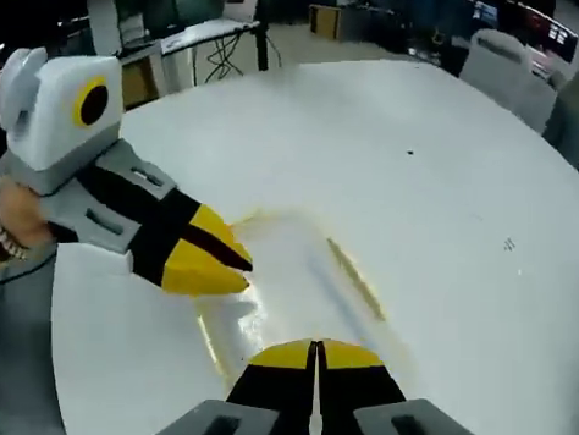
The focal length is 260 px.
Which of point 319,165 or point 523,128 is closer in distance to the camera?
point 319,165

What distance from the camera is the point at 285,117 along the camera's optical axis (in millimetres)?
456

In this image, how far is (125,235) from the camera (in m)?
0.12

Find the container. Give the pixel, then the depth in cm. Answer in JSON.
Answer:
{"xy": [296, 291], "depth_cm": 24.1}

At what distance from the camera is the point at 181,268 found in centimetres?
12.6

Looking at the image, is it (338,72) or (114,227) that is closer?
(114,227)

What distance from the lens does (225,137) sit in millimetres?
422

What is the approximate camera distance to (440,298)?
22.3 cm

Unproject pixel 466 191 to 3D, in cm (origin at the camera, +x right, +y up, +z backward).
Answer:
(26.3, 4.2, -32.2)

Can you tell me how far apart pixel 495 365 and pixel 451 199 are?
229 mm

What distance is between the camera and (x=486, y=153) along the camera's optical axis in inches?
15.43

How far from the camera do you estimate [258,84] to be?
0.58m

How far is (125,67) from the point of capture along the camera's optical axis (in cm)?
133.2

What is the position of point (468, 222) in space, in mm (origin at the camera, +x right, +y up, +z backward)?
(236, -5, -284)

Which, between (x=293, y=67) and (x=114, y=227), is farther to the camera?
(x=293, y=67)

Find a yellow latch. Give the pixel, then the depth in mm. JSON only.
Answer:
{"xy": [354, 280], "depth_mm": 244}

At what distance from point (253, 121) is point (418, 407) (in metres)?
0.48

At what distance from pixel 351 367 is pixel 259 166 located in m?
0.32

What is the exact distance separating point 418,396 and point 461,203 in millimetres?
263
